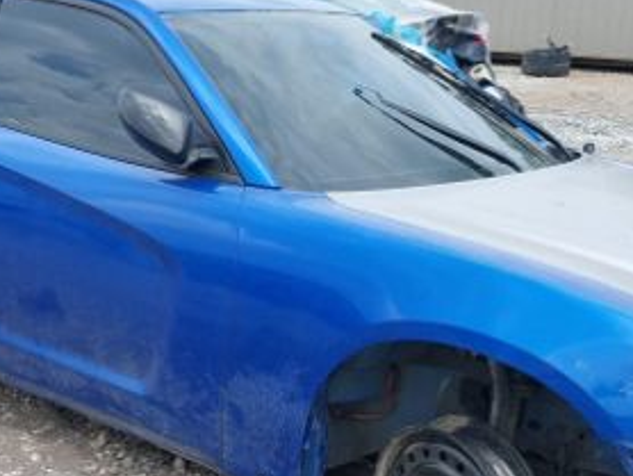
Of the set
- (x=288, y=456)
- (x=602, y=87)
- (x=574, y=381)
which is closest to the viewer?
(x=574, y=381)

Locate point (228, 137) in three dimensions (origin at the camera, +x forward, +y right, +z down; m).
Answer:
(3.36, -0.25, -0.28)

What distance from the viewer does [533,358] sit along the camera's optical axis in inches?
110

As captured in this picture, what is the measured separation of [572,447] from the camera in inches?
124

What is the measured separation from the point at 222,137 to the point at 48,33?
83 cm

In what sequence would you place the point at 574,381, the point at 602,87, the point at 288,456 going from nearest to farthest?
the point at 574,381, the point at 288,456, the point at 602,87

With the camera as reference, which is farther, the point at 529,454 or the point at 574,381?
the point at 529,454

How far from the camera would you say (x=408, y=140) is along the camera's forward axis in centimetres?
369

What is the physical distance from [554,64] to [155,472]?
15.4 m

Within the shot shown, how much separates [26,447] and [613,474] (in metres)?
2.02

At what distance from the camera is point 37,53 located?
3.82 metres

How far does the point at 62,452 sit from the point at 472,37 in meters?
9.53

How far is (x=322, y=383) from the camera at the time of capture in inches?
122

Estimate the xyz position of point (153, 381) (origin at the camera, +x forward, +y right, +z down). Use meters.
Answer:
(3.46, -0.48, 0.42)

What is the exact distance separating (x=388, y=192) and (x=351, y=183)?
0.35 feet

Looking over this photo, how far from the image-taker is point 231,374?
10.8 feet

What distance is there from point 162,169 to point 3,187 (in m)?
0.59

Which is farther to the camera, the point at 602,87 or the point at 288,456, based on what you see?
the point at 602,87

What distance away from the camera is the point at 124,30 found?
366 cm

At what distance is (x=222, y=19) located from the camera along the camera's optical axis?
3.78 meters

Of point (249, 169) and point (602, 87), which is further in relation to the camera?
point (602, 87)

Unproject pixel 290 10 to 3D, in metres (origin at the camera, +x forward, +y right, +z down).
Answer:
(4.09, -0.09, -0.77)

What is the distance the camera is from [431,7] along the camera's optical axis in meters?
13.0
